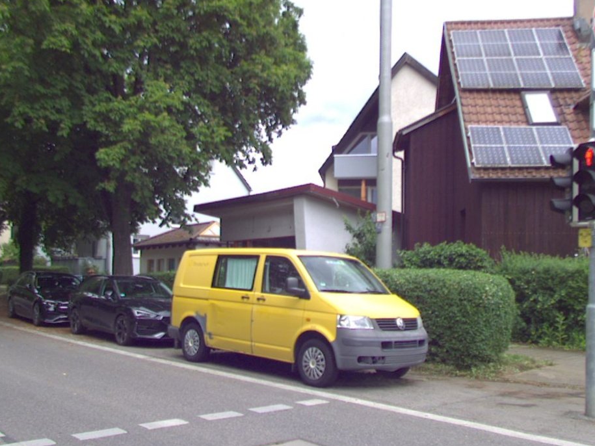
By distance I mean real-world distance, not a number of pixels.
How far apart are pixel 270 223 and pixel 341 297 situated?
46.6ft

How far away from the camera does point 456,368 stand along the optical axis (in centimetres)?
1053

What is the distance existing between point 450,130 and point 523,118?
312cm

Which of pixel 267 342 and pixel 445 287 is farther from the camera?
pixel 445 287

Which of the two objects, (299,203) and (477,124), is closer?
(477,124)

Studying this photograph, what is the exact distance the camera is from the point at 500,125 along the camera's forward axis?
1692 cm

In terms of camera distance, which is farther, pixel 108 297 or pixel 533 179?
pixel 533 179

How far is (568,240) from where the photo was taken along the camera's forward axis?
15.7 metres

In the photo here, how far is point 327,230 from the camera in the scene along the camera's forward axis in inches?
842

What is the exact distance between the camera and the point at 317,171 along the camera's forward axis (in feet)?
115

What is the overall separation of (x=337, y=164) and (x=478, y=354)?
2454cm

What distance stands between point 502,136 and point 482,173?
1318 millimetres

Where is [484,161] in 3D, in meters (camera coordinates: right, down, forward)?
(4.45, -1.41, 15.90)

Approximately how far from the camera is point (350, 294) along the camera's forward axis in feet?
29.8

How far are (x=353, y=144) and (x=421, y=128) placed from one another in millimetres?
15515

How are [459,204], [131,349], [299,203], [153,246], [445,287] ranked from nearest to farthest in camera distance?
1. [445,287]
2. [131,349]
3. [459,204]
4. [299,203]
5. [153,246]

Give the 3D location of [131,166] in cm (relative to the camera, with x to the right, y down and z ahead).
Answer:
(-429, -141, 1664)

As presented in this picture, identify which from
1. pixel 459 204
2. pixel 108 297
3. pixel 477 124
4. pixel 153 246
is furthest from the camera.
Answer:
pixel 153 246

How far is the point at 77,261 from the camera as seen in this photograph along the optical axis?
126ft

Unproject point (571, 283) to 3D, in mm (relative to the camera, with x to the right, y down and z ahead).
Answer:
(5692, 1231, 13774)

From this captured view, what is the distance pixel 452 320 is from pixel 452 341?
344mm

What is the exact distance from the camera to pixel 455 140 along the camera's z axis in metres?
20.0

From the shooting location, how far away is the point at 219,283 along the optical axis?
10.7m
